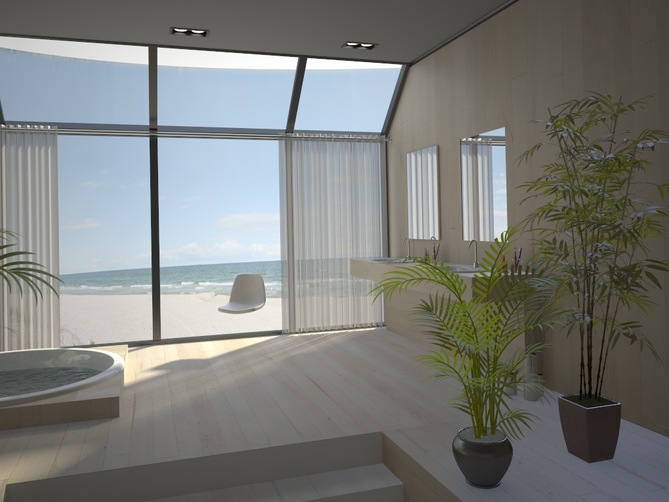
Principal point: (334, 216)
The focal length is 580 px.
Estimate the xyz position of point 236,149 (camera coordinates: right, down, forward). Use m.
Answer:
(-2.72, -1.86, 16.09)

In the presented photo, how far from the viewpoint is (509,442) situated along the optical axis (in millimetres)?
2493

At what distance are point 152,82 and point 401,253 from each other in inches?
118

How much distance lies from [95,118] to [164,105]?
1.79m

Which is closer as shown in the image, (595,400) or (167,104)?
(595,400)

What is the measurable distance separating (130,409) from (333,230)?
298cm

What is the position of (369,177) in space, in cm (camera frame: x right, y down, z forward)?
(38, -42, 632)

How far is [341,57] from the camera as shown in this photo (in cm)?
559

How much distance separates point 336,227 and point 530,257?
8.20ft

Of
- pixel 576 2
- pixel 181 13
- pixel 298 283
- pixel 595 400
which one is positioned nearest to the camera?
pixel 595 400

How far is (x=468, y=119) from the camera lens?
4819 mm

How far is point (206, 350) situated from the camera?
535cm

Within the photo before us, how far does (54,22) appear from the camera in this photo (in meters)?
4.49

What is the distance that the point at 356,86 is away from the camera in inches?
646

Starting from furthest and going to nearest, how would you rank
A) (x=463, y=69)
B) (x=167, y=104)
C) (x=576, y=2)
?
(x=167, y=104) > (x=463, y=69) > (x=576, y=2)

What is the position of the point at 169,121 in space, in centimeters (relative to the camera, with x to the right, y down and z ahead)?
(-447, -257, 1567)

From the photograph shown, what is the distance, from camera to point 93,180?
1493 centimetres

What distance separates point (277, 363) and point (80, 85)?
41.2ft

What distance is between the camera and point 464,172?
4.90 metres

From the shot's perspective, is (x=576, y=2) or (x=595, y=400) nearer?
(x=595, y=400)

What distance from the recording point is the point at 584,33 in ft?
11.6

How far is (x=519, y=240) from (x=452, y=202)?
1.00 meters

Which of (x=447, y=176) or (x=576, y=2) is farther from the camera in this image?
(x=447, y=176)
